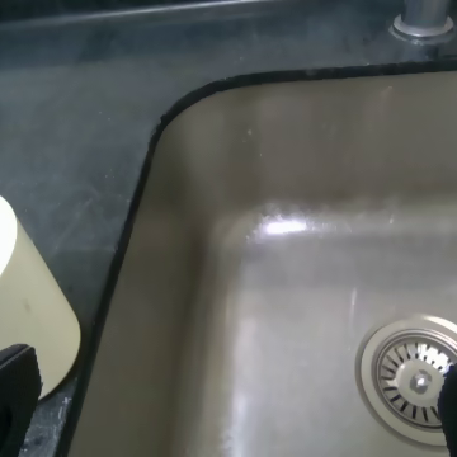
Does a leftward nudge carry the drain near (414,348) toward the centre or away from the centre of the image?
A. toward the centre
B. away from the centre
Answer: A
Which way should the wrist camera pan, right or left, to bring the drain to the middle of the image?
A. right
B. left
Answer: A
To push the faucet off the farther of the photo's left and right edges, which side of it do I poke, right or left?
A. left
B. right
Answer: B
